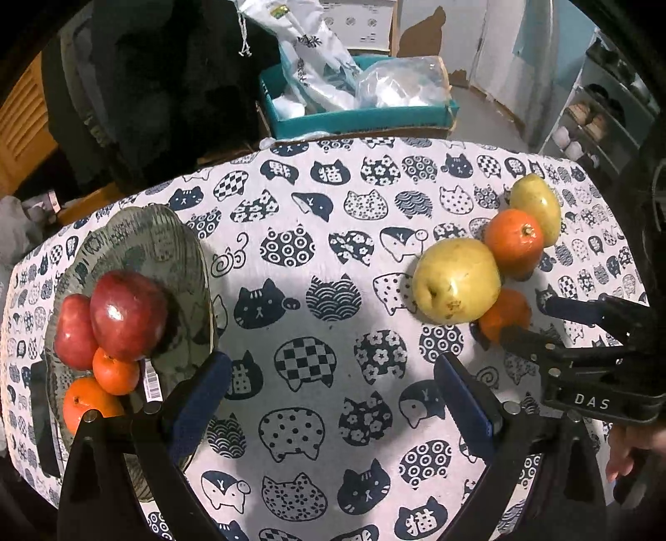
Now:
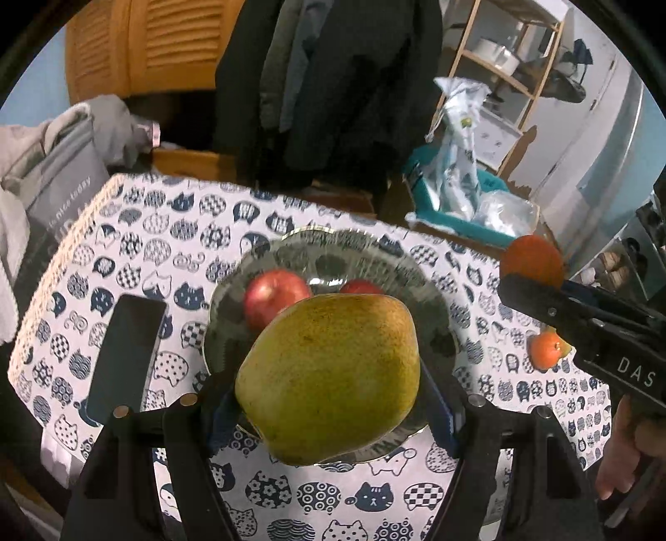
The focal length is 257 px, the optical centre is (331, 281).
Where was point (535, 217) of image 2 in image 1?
[441, 72]
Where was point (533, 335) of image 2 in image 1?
[484, 224]
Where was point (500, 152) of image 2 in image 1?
[381, 31]
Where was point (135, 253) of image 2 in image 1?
[31, 326]
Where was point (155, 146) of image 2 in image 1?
[57, 211]
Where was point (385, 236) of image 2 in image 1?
[178, 191]
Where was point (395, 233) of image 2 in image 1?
[194, 179]
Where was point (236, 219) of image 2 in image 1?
[68, 258]
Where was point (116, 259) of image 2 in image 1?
[25, 338]
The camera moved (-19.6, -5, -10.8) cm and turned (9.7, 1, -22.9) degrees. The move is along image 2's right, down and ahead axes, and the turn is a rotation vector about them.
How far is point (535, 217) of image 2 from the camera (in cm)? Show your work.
Match in image 1: (441, 72)
Lens distortion: too large to triangulate
Depth by eye ≈ 45.9 cm
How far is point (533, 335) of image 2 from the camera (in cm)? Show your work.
Match in image 1: (484, 224)
Lens distortion: too large to triangulate
Depth by eye ≈ 34.4 cm
